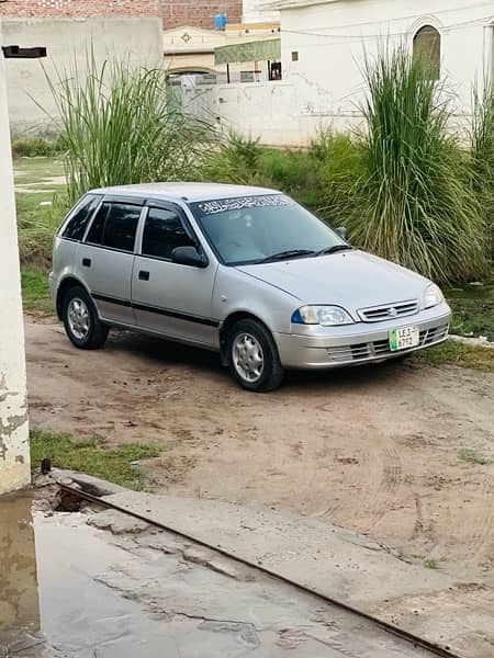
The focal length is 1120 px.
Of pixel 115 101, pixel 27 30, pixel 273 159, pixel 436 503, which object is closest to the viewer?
pixel 436 503

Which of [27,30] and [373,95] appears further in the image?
[27,30]

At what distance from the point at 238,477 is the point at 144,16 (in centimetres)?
3888

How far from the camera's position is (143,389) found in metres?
9.93

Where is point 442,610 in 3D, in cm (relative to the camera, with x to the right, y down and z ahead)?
(90, 129, 512)

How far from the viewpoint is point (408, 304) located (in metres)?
9.71

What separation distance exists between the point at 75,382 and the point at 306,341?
2265mm

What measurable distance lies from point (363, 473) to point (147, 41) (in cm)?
3874

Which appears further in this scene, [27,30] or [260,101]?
[27,30]

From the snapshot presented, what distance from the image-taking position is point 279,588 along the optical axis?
17.7 feet

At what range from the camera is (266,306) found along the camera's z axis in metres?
9.48

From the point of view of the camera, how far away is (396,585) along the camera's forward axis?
5.45m

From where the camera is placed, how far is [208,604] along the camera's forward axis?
5199 mm

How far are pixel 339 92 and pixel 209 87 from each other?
18.1 ft

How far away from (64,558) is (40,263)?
11.5 metres

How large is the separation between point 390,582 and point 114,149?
403 inches

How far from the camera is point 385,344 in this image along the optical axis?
9414 millimetres

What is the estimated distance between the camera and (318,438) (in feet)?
27.1

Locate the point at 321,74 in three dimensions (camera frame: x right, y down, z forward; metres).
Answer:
(2.10, -7.22, 31.56)

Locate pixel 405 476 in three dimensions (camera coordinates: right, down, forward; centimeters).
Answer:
(105, 97, 735)

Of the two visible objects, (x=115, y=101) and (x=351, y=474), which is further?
(x=115, y=101)

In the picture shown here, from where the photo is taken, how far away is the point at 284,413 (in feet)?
29.5

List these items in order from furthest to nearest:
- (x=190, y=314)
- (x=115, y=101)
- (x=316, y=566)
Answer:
(x=115, y=101)
(x=190, y=314)
(x=316, y=566)
